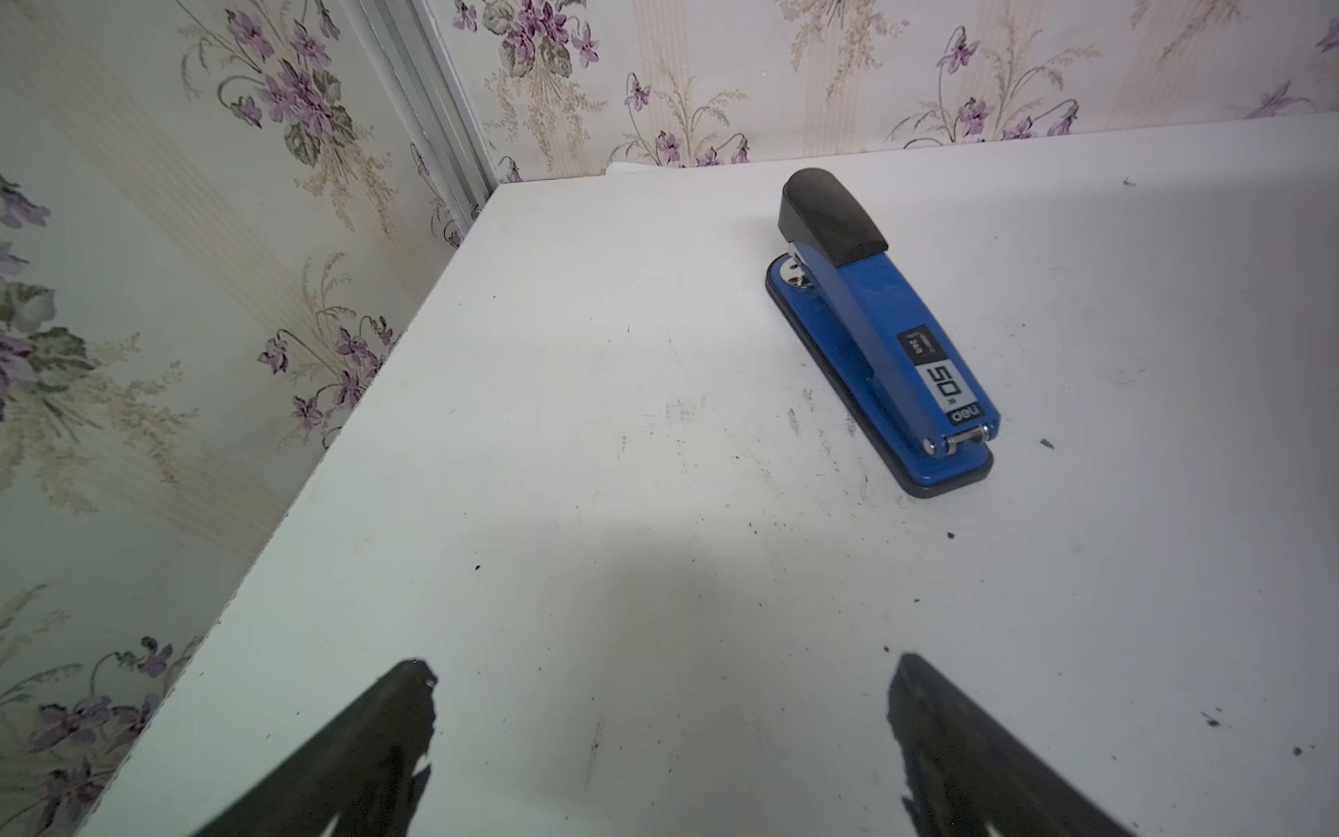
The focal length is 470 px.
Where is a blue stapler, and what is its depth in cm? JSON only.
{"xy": [890, 361], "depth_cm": 18.3}
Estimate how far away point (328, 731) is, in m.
0.073
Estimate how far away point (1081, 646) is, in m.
0.151
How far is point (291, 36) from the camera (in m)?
0.297
